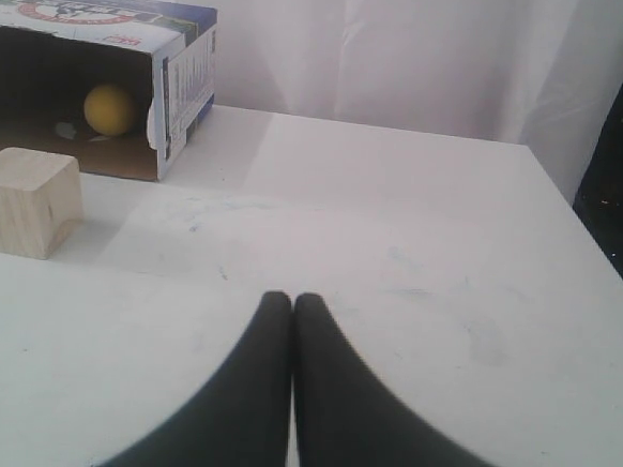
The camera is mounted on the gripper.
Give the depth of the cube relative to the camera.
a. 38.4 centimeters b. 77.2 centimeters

a

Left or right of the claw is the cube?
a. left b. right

a

